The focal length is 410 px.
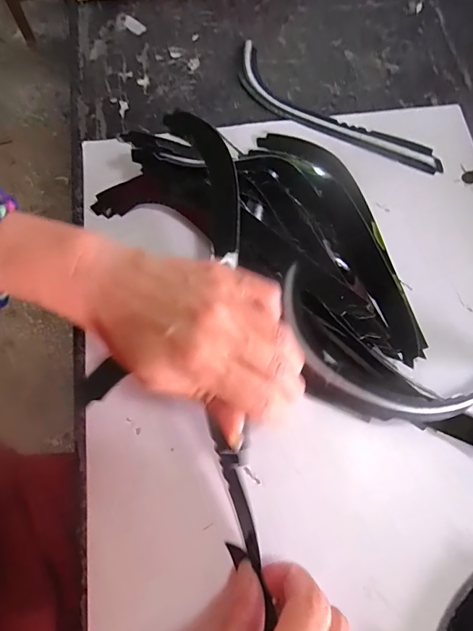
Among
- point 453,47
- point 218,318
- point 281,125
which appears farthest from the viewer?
point 453,47

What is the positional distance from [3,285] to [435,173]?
0.318m

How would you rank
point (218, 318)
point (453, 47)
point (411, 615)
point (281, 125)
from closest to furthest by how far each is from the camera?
point (218, 318)
point (411, 615)
point (281, 125)
point (453, 47)

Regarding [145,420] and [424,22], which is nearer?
[145,420]

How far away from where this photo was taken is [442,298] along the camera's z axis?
0.948 ft

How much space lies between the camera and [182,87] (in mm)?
356

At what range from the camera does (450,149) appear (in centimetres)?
33.0

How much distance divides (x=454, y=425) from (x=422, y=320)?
0.234ft

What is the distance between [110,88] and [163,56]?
0.189ft

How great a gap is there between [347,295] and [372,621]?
18.7 centimetres

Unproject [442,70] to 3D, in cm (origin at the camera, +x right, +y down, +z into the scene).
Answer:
(18.4, -21.9, 36.3)

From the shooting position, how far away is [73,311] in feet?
0.747

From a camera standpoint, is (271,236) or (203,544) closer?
(203,544)

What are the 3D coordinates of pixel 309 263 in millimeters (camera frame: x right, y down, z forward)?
(48, -34, 266)

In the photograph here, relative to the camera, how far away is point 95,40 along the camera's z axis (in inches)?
14.76

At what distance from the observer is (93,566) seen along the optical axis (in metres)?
0.234

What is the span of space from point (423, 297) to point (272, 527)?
0.607 feet

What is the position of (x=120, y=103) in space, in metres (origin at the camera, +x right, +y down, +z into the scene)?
(-0.100, -0.182, 0.349)

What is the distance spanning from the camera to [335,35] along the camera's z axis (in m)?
0.375

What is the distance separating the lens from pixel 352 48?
0.370m

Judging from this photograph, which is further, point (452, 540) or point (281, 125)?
point (281, 125)

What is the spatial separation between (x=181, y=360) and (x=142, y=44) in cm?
32.8

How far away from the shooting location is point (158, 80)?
359 millimetres
